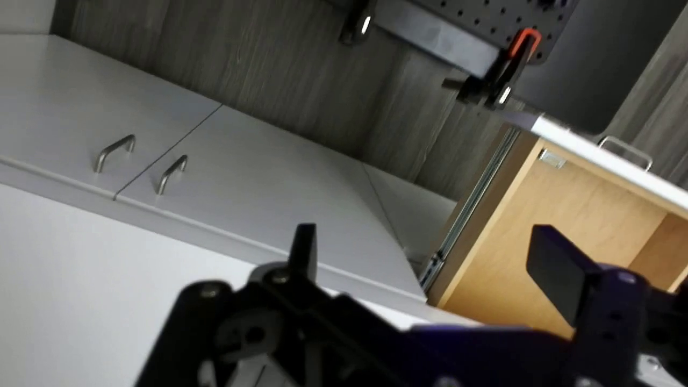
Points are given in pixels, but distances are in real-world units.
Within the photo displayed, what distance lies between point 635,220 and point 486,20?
1.537 feet

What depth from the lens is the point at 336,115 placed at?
53.69 inches

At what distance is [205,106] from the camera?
106.7cm

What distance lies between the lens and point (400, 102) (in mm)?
1377

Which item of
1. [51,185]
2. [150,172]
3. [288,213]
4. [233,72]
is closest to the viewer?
[51,185]

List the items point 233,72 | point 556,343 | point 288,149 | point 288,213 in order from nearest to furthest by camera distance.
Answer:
point 556,343
point 288,213
point 288,149
point 233,72

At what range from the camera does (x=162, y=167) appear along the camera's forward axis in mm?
590

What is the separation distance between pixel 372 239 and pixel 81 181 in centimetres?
43.3

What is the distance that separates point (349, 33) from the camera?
51.6cm

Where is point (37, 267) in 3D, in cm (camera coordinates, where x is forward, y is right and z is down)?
(44.3, -34.7, 8.1)

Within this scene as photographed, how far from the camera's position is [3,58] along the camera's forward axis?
0.716m

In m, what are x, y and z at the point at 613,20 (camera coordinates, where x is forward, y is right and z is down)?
(0.557, 0.375, -0.247)

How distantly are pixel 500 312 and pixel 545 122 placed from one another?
385 mm

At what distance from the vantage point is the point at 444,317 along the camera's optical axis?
1.761 feet

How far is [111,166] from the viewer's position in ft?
1.717

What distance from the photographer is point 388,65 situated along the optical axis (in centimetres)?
132.9

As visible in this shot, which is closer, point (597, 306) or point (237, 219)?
point (597, 306)

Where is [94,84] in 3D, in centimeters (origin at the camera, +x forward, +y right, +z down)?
(81.2, -51.9, -22.8)

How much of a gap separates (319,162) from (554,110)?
23.17 inches

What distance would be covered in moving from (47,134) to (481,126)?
129.9cm

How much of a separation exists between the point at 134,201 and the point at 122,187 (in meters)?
0.030

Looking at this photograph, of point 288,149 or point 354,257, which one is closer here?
point 354,257
